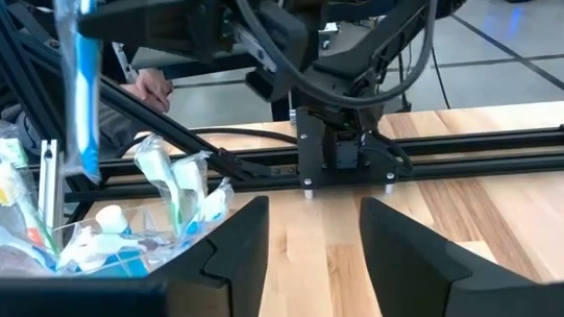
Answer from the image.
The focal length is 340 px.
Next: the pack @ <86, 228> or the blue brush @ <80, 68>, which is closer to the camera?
the blue brush
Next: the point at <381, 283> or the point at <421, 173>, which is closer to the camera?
the point at <381, 283>
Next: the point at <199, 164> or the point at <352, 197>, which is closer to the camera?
the point at <199, 164>
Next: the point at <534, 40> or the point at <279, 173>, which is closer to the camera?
the point at <279, 173>
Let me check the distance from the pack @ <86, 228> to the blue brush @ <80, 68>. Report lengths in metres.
0.176 m
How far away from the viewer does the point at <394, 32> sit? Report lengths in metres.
0.392 m
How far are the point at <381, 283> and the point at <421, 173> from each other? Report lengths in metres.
0.401 m
